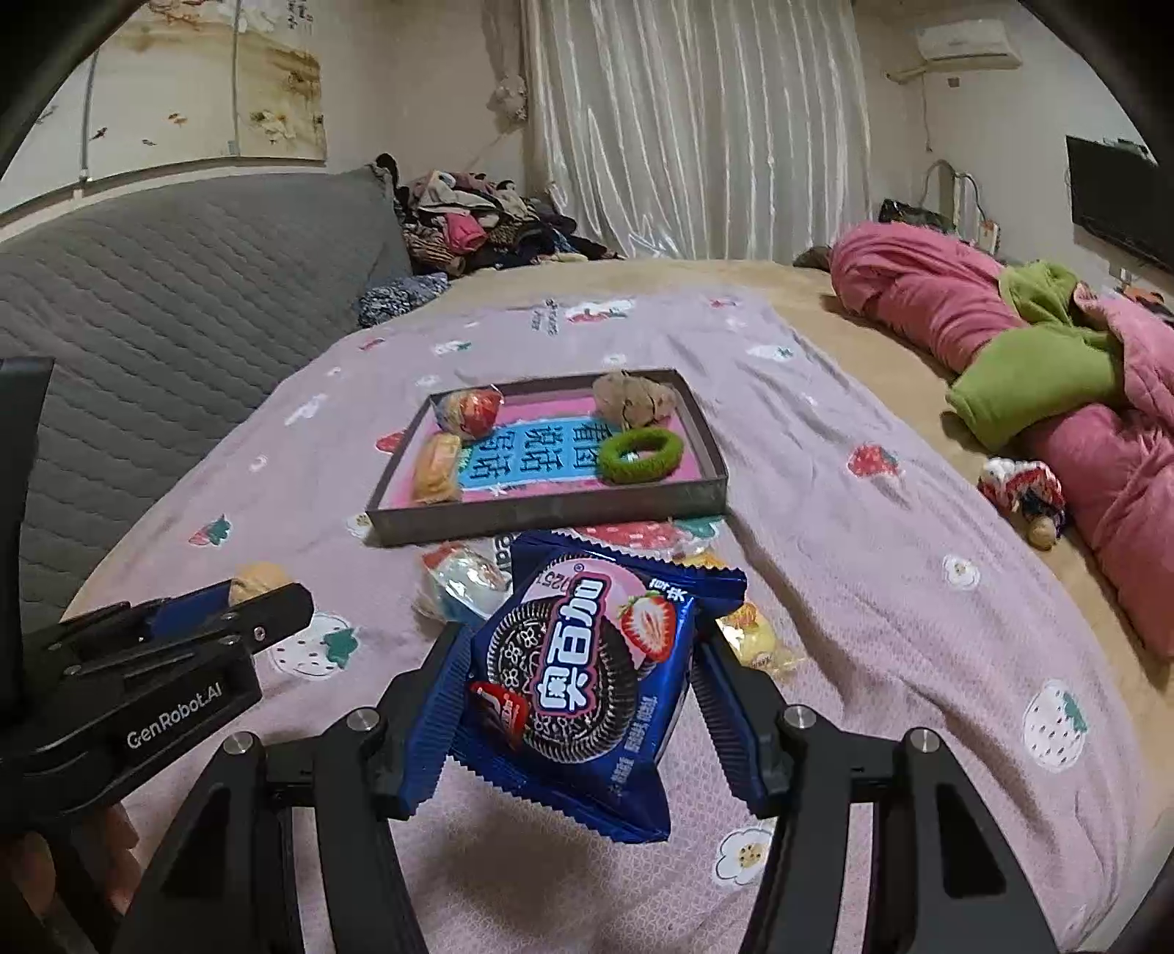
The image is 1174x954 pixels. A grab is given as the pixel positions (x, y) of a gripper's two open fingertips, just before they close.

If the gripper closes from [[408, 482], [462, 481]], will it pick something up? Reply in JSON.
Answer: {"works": true}

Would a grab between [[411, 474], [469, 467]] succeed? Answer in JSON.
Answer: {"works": true}

